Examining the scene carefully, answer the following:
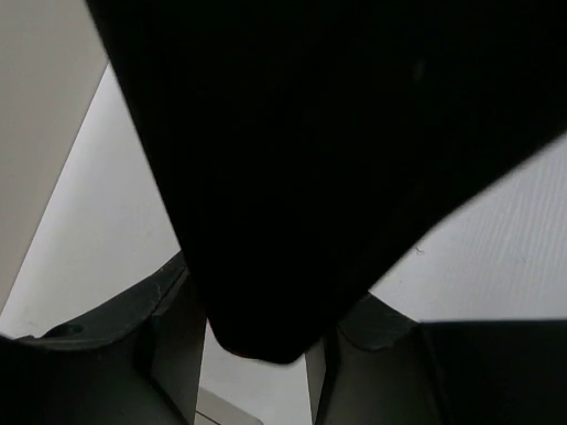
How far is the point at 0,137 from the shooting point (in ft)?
1.766

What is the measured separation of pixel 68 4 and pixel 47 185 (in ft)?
0.833

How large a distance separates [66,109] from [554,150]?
60.8cm

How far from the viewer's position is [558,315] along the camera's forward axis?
36.5cm

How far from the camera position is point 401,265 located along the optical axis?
42.1cm

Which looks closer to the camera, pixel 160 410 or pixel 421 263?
pixel 160 410

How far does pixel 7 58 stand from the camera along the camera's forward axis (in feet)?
1.705

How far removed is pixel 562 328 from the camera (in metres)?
0.035

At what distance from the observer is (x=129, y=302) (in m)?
0.090

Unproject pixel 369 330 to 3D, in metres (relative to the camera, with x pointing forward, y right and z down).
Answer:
(0.074, 0.015, 0.020)

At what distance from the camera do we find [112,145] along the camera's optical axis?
23.65 inches

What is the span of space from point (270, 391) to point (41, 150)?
0.451 m

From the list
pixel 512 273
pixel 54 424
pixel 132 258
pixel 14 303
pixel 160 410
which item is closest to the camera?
pixel 54 424

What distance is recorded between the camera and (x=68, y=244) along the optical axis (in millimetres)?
585

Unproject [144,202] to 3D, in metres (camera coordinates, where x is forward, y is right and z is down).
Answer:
(0.555, -0.181, -0.014)

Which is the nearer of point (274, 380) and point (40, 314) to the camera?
point (274, 380)

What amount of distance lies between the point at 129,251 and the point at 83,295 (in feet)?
0.289

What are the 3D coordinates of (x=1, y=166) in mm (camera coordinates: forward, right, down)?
(550, -372, -60)

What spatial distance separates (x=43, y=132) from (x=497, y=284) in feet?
1.934

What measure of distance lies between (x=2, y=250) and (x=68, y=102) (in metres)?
0.227

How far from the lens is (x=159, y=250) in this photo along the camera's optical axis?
0.528 meters

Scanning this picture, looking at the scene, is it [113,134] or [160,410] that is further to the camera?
[113,134]

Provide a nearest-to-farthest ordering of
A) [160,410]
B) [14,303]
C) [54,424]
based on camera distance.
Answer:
1. [54,424]
2. [160,410]
3. [14,303]
